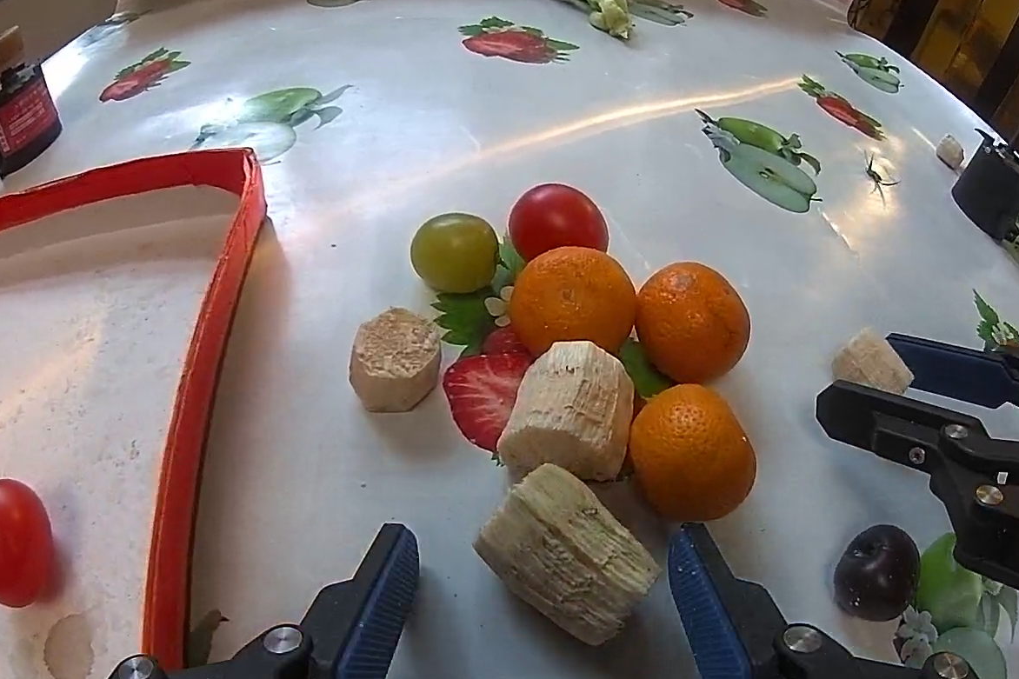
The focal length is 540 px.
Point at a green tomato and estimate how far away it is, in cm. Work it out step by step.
Location: (455, 251)
Edges: (410, 257), (499, 255)
Size in the image = √((499 − 410)² + (257 − 255)²) = 89 px
Real size ≈ 2.8 cm
Distance = focal length × real size ÷ size in the image = 540 × 2.8 ÷ 89 = 17.0 cm
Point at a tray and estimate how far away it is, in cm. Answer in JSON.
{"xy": [208, 382], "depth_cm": 12.5}
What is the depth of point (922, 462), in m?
0.113
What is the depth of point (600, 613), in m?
0.105
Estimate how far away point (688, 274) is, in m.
0.150
